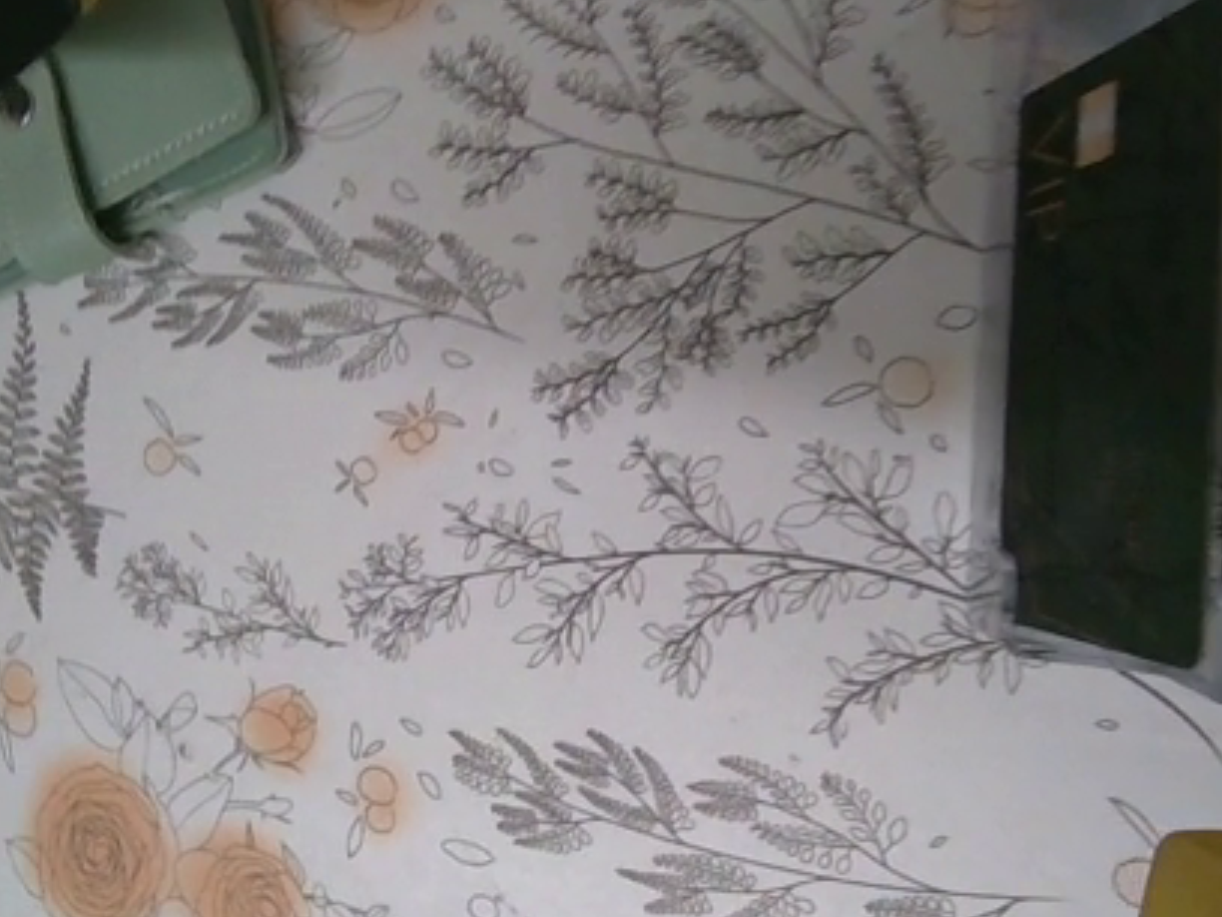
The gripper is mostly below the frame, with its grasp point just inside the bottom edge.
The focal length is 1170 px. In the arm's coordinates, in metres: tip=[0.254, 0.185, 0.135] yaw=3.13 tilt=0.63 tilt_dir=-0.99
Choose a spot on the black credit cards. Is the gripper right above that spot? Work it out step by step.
Black credit cards: at (1121, 241)
Going straight down, the gripper lands at: (818, 693)
Gap right in the image ≈ 0.050 m
Gap up in the image ≈ 0.068 m
Image right, in the arm's axes = (cos(yaw), sin(yaw)) = (cos(3.13), sin(3.13)) = (-1.000, 0.012)
Image up, in the arm's axes = (-sin(yaw), cos(yaw)) = (-0.012, -1.000)
Move = gap right × image right + gap up × image up = 0.050 × (-1.000, 0.012) + 0.068 × (-0.012, -1.000) = (-0.051, -0.067) m
Goal = tip + move = (0.254, 0.185) + (-0.051, -0.067) = (0.203, 0.118) m
Distance to move = √((-0.051)² + (-0.067)²) = 0.084 m
Lined up (within 0.02 m)? 0.084 ≥ 0.02, so no
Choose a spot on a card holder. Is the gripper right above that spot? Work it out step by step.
Card holder: at (136, 94)
Going straight down, the gripper lands at: (818, 693)
Gap right in the image ≈ -0.130 m
Gap up in the image ≈ 0.121 m
Image right, in the arm's axes = (cos(yaw), sin(yaw)) = (cos(3.13), sin(3.13)) = (-1.000, 0.012)
Image up, in the arm's axes = (-sin(yaw), cos(yaw)) = (-0.012, -1.000)
Move = gap right × image right + gap up × image up = -0.130 × (-1.000, 0.012) + 0.121 × (-0.012, -1.000) = (0.129, -0.123) m
Goal = tip + move = (0.254, 0.185) + (0.129, -0.123) = (0.383, 0.062) m
Distance to move = √(0.129² + (-0.123)²) = 0.178 m
Lined up (within 0.02 m)? 0.178 ≥ 0.02, so no
